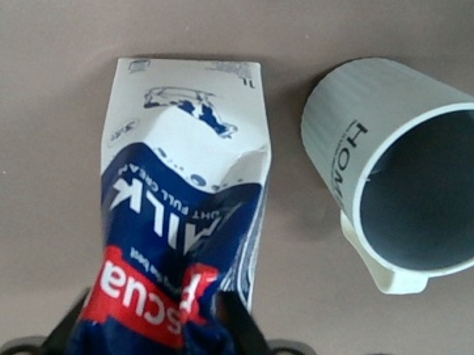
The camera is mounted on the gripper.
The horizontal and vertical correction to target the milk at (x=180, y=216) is 0.2 inches right and 1.6 inches up.
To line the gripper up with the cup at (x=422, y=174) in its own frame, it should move 5.3 inches right and 1.4 inches up.
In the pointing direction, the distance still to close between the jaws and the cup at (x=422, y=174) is 4.5 inches.
